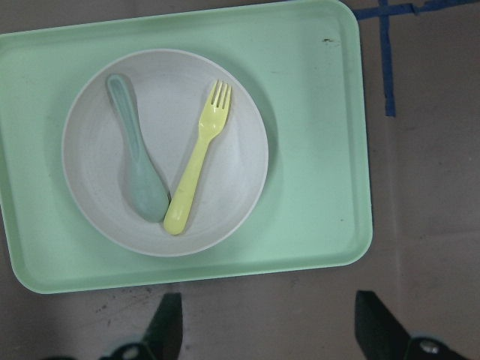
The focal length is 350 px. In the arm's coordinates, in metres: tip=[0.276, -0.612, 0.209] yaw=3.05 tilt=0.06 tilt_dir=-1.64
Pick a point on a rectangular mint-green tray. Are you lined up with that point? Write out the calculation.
Rectangular mint-green tray: pixel (292, 52)
Spot straight below the gripper: (255, 226)
Error right in the image: about 0.041 m
Error up in the image: about 0.175 m
Image right, in the arm's axes = (cos(yaw), sin(yaw)) = (cos(3.05), sin(3.05)) = (-0.996, 0.091)
Image up, in the arm's axes = (-sin(yaw), cos(yaw)) = (-0.091, -0.996)
Move = error right * image right + error up * image up = 0.041 * (-0.996, 0.091) + 0.175 * (-0.091, -0.996) = (-0.057, -0.171) m
New position = tip + move = (0.276, -0.612) + (-0.057, -0.171) = (0.219, -0.783) m
Length of the move = sqrt((-0.057)^2 + (-0.171)^2) = 0.180 m
Lined up (within 0.02 m)? 0.180 >= 0.02, so no
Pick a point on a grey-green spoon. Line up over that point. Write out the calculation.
Grey-green spoon: pixel (147, 193)
Spot straight below the gripper: (255, 226)
Error right in the image: about -0.107 m
Error up in the image: about 0.038 m
Image right, in the arm's axes = (cos(yaw), sin(yaw)) = (cos(3.05), sin(3.05)) = (-0.996, 0.091)
Image up, in the arm's axes = (-sin(yaw), cos(yaw)) = (-0.091, -0.996)
Move = error right * image right + error up * image up = -0.107 * (-0.996, 0.091) + 0.038 * (-0.091, -0.996) = (0.103, -0.048) m
New position = tip + move = (0.276, -0.612) + (0.103, -0.048) = (0.379, -0.660) m
Length of the move = sqrt(0.103^2 + (-0.048)^2) = 0.114 m
Lined up to begin with (within 0.02 m)? 0.114 >= 0.02, so no
